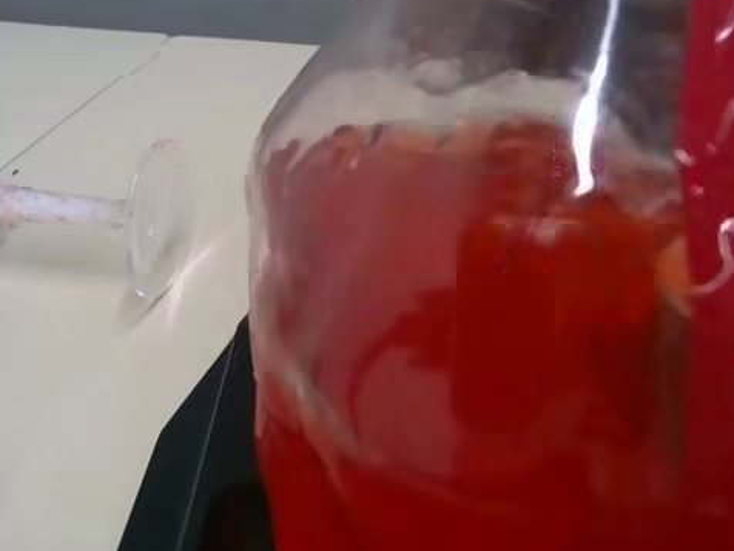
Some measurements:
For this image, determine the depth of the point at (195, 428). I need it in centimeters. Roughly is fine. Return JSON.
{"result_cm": 7}
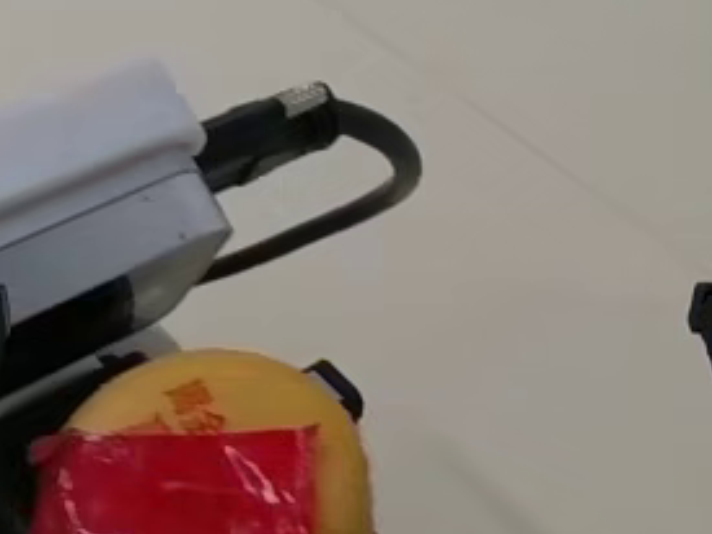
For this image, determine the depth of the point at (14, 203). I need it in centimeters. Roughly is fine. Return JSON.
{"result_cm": 13}
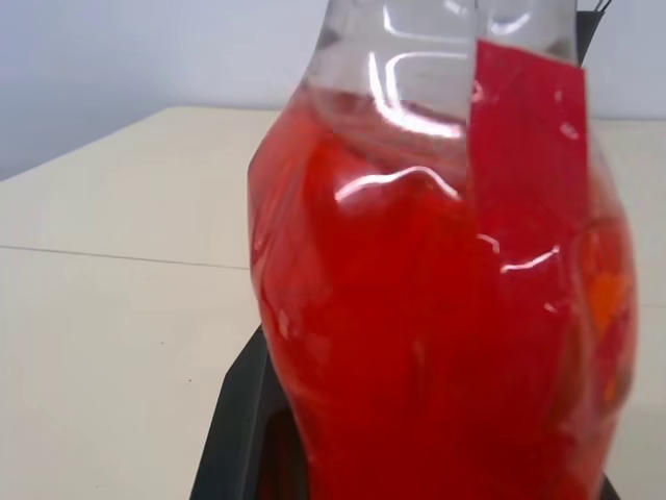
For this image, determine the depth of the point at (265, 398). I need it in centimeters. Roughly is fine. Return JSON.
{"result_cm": 6}
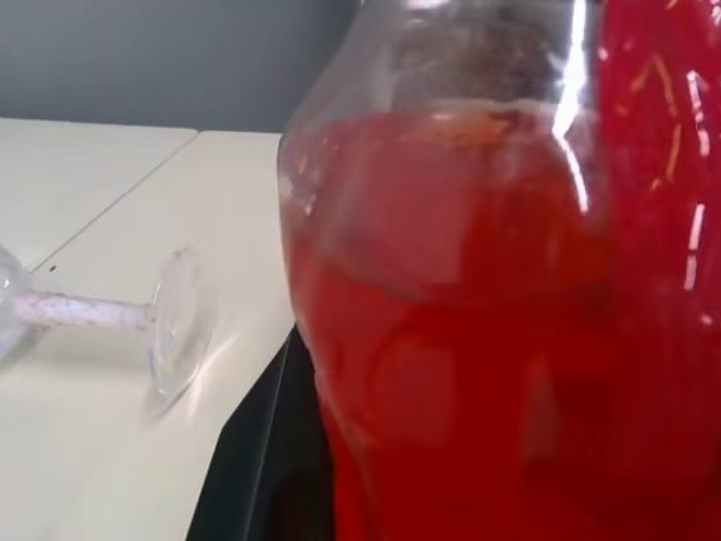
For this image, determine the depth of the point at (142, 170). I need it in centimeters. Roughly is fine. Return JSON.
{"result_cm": 49}
